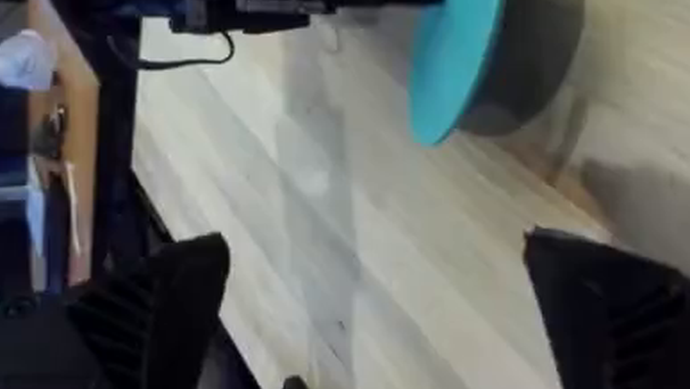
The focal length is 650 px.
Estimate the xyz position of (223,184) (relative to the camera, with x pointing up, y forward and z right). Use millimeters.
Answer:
(9, 639, -117)

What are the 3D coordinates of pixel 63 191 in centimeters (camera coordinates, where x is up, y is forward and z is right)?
(0.7, 167.8, -71.0)

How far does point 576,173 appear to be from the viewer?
29.7 cm

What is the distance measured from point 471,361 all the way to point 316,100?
0.217 metres

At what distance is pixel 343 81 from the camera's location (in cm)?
44.6

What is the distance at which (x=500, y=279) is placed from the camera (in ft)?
1.133

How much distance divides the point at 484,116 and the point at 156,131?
0.539 metres

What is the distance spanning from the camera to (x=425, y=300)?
1.319ft

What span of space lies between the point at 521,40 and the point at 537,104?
0.033m

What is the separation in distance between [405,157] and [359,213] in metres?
0.066

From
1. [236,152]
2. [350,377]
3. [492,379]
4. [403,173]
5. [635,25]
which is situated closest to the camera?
[635,25]

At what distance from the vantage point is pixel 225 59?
0.579 meters

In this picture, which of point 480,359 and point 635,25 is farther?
point 480,359

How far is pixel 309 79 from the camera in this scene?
1.588 feet

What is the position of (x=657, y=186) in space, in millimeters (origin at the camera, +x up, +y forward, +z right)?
(3, 264, 129)

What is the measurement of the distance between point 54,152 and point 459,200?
1.469 m

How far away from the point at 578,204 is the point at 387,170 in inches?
5.73

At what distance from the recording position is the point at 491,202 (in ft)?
1.131

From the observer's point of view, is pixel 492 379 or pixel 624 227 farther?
pixel 492 379

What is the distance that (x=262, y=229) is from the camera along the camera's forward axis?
57.9cm

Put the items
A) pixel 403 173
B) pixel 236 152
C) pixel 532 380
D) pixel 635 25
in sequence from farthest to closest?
1. pixel 236 152
2. pixel 403 173
3. pixel 532 380
4. pixel 635 25

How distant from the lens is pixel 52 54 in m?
1.526

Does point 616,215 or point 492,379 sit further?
point 492,379
